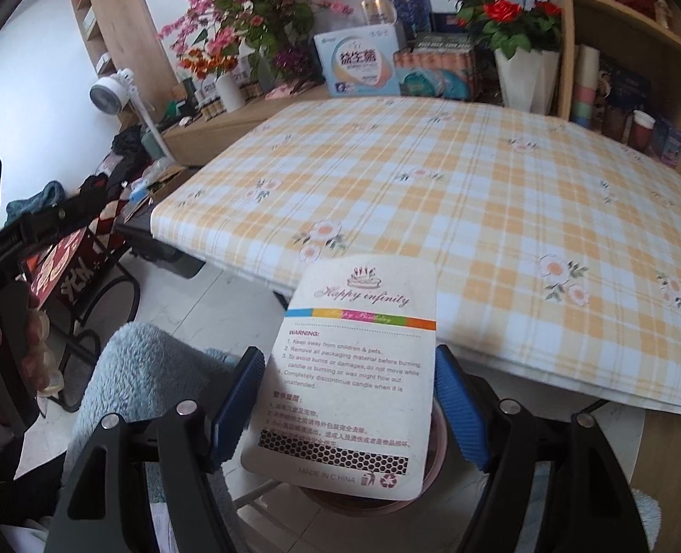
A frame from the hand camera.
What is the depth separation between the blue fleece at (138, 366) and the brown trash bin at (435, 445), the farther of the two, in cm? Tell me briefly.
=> Looks like 10.0 centimetres.
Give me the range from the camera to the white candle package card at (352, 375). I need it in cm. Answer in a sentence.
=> I'd estimate 10.6 centimetres.
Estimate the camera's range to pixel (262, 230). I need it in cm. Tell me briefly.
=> Somewhere near 37.6 centimetres.
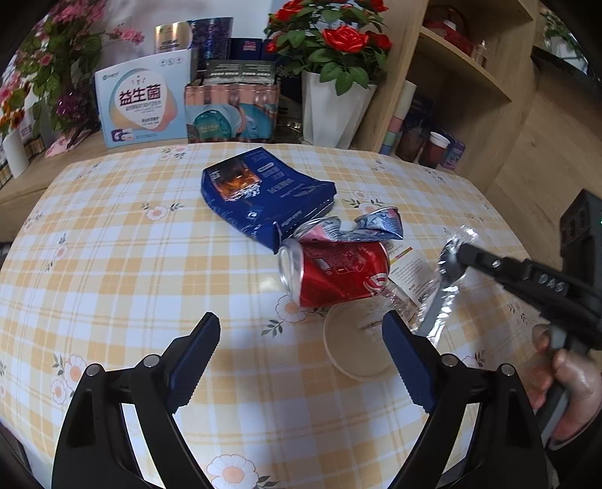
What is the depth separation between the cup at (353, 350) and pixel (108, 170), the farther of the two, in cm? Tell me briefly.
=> Looks like 11.9 centimetres.
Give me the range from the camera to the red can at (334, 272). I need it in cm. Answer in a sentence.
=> I'd estimate 18.3 centimetres.
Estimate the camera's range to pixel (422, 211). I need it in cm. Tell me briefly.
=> Somewhere near 38.0 centimetres.
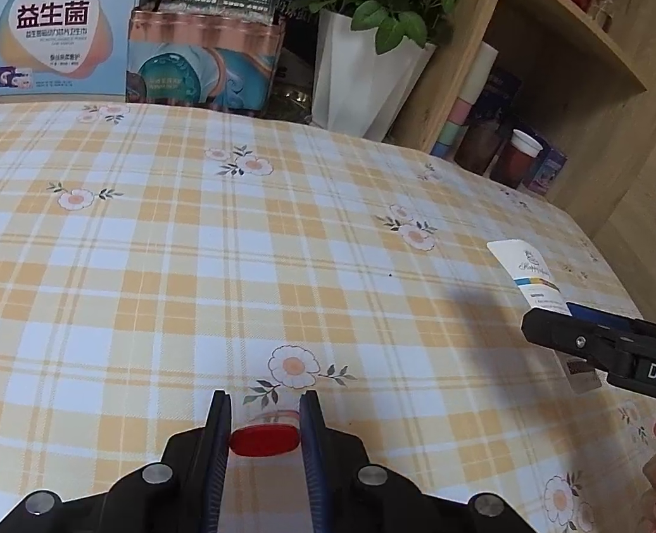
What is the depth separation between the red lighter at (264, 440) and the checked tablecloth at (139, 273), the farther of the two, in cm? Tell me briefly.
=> Looks like 12.1 centimetres.
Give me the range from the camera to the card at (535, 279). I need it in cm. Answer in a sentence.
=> I'd estimate 22.5 centimetres.
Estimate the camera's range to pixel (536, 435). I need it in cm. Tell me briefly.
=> Somewhere near 25.3 centimetres.
